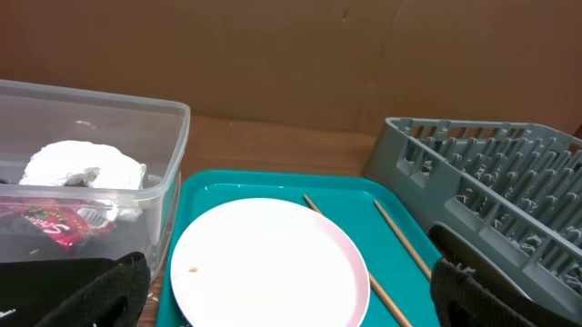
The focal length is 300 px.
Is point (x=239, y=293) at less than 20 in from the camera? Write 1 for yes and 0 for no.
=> 1
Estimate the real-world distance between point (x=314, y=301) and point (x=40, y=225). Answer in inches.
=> 9.0 in
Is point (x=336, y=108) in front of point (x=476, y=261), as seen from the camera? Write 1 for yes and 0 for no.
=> 0
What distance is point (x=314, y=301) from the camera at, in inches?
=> 10.8 in
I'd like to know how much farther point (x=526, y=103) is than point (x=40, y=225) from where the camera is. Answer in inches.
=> 20.0 in
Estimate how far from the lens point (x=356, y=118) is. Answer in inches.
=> 25.8 in
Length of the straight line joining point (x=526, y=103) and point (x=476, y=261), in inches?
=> 23.3 in
